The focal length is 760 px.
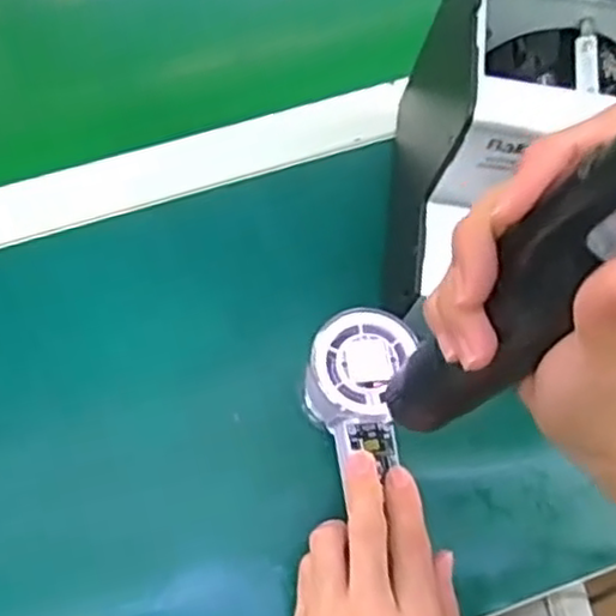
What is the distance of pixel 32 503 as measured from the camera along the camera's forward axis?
0.397m

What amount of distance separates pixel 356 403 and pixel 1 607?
216 mm

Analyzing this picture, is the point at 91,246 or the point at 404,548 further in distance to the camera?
the point at 91,246

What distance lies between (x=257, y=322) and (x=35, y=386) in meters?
0.137

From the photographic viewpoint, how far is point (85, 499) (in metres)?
0.405

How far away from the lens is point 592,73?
1.347ft

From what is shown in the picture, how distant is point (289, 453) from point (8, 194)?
10.66 inches

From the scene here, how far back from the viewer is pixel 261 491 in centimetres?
42.0

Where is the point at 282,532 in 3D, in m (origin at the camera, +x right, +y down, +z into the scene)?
(-0.014, 0.124, 0.412)

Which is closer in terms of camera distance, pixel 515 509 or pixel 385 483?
pixel 385 483

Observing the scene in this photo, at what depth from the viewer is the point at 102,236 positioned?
0.470m

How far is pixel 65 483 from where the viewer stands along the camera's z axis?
406 millimetres

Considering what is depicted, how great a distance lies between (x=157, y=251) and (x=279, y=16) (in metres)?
0.231

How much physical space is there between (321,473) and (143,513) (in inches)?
4.04

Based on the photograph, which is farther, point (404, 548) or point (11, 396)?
point (11, 396)

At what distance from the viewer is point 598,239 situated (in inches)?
8.28

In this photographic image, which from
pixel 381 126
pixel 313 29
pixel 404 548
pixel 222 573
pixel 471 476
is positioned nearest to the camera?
pixel 404 548

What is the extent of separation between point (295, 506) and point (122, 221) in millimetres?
206

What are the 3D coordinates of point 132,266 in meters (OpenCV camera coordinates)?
(-0.109, -0.025, 0.468)

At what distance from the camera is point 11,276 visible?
44.6 cm

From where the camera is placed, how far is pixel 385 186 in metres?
0.513

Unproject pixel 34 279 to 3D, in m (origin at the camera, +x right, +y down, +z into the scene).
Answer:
(-0.167, -0.017, 0.450)

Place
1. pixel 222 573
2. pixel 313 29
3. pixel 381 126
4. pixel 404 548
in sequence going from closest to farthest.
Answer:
1. pixel 404 548
2. pixel 222 573
3. pixel 381 126
4. pixel 313 29
